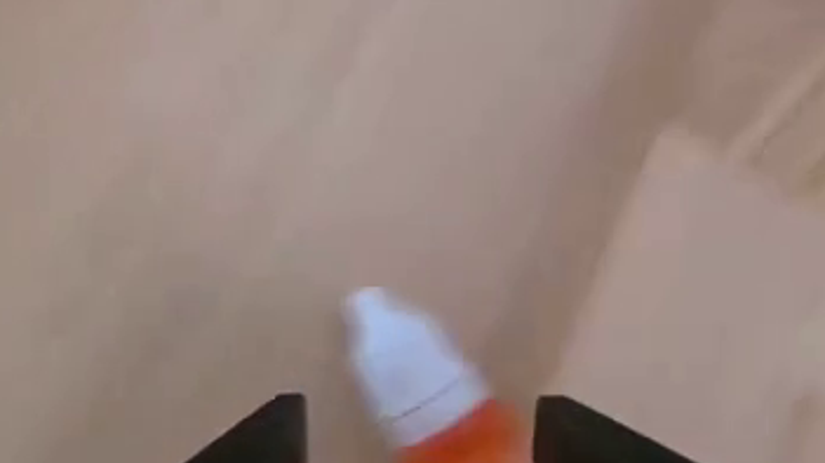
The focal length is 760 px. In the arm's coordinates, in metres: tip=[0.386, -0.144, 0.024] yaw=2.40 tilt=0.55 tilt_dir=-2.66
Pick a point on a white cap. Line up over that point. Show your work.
White cap: pixel (412, 365)
Spot straight below the gripper: (396, 434)
Gap right in the picture ~ 0.003 m
Gap up in the picture ~ 0.011 m
Picture right, in the arm's axes = (cos(yaw), sin(yaw)) = (cos(2.40), sin(2.40)) = (-0.737, 0.675)
Picture up, in the arm's axes = (-sin(yaw), cos(yaw)) = (-0.675, -0.737)
Move = gap right * picture right + gap up * picture up = 0.003 * (-0.737, 0.675) + 0.011 * (-0.675, -0.737) = (-0.010, -0.006) m
Target = tip + move = (0.386, -0.144) + (-0.010, -0.006) = (0.376, -0.150) m
Length of the move = sqrt((-0.010)**2 + (-0.006)**2) = 0.012 m
Lined up before moving (within 0.02 m)? 0.012 < 0.02, so yes
